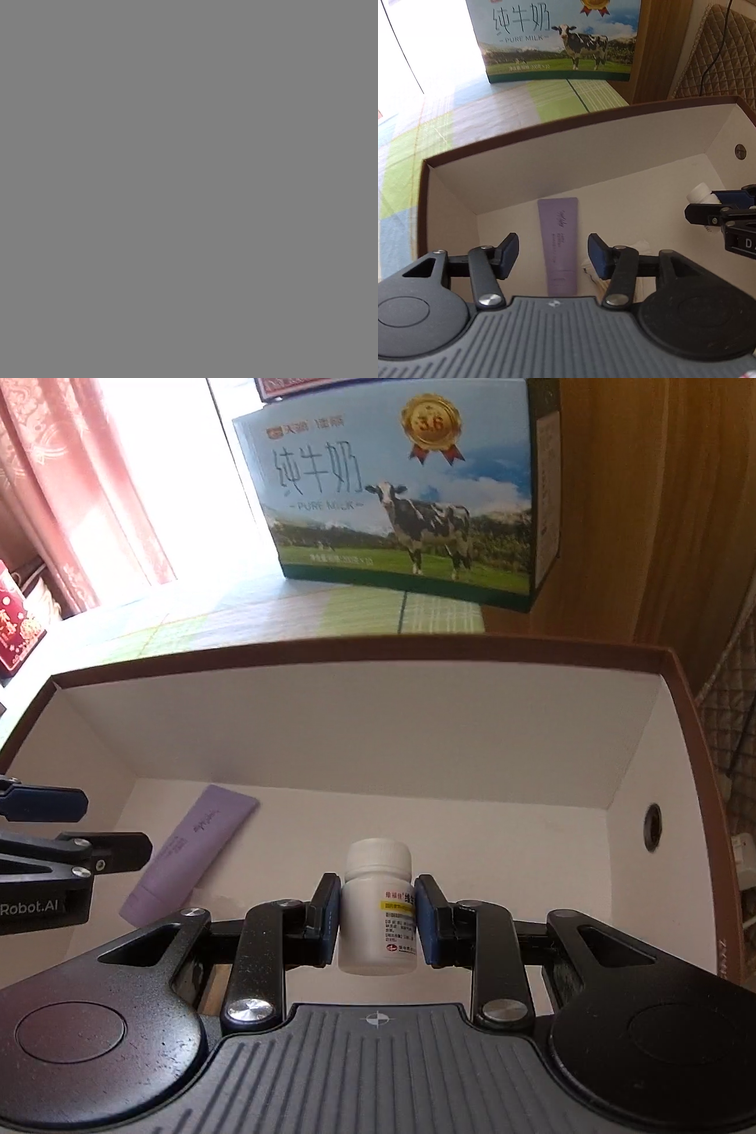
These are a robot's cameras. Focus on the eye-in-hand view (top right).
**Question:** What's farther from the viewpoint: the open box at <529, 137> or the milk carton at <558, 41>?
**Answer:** The milk carton is the more distant one.

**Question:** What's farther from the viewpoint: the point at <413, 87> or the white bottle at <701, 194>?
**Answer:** The point at <413, 87> is the more distant one.

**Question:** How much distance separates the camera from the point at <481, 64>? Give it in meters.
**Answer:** That's 0.408 meters.

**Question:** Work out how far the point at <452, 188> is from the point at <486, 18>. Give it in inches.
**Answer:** Roughly 10.9 inches.

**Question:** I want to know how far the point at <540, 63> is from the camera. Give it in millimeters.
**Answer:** That's 329 millimeters.

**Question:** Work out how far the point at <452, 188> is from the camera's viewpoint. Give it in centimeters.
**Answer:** About 17.8 centimeters from the camera.

